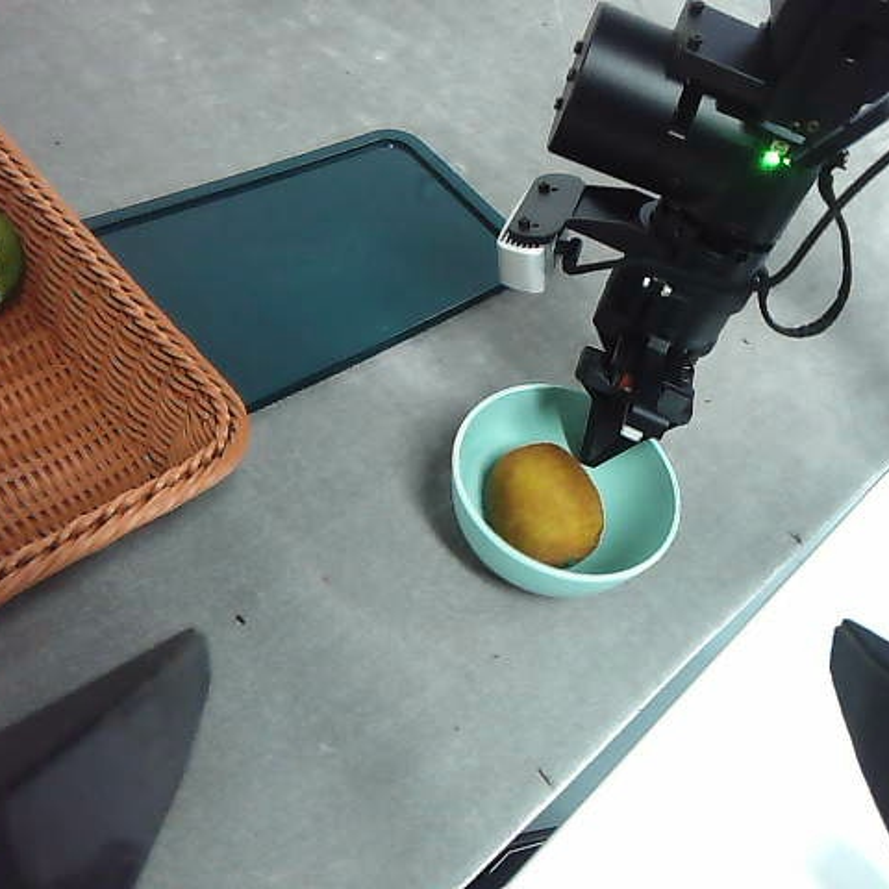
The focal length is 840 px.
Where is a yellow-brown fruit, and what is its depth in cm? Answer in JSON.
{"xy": [545, 502], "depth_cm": 42.1}
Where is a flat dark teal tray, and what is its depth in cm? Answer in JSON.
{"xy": [308, 250], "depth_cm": 54.0}
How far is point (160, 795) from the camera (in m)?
0.11
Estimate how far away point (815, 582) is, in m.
0.50
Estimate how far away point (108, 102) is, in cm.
57.5
